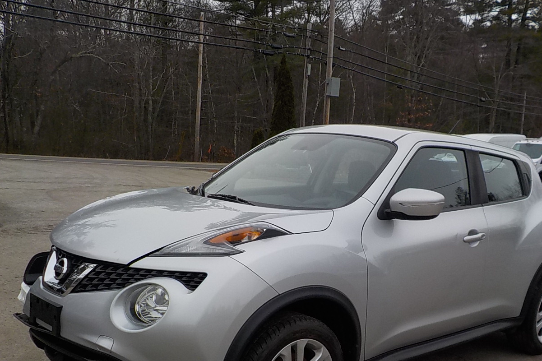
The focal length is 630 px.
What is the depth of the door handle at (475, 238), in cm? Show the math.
Edge pixels: (463, 238), (485, 238)
True size ≈ 13.0 cm
Size in the image = 485 - 463 = 22 px
Distance = focal length × true size / size in the image = 630 × 13.0 / 22 = 372.3 cm
